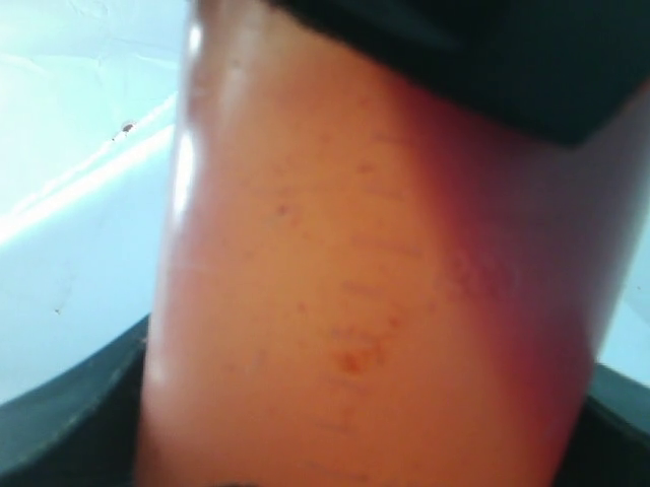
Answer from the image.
[request] Give me the depth of point <637, 303>. Answer in a sentence.
[reply] Its depth is about 34.0 cm.
[request] What's the depth to point <63, 76>? Tell me briefly.
[reply] 43.2 cm or so.
[request] For this photo, is point <85, 102> or point <117, 199> closer to the camera? Answer in a sentence.
[reply] Point <117, 199> is nearer the lens.
[request] Which is the more distant of point <121, 180> and point <47, 114>? Answer in a sentence.
[reply] My answer is point <47, 114>.
[request] I'd like the distance from the camera to point <31, 256>. Tell me briefly.
[reply] Depth: 34.7 cm.
